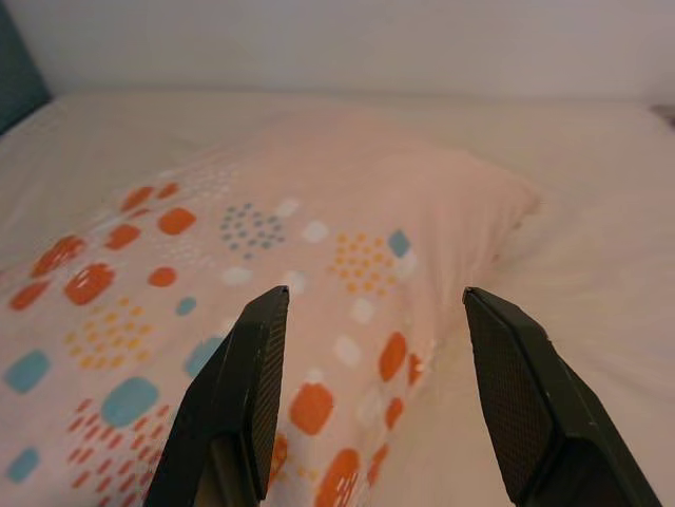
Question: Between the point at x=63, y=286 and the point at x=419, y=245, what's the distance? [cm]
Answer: 27 centimeters

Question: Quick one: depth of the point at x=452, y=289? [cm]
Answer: 37 centimeters

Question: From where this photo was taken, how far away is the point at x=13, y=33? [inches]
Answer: 30 inches

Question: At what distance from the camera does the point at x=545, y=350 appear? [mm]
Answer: 81 millimeters

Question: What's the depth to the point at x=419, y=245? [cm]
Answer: 36 centimeters

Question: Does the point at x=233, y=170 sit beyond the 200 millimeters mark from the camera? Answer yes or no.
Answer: yes

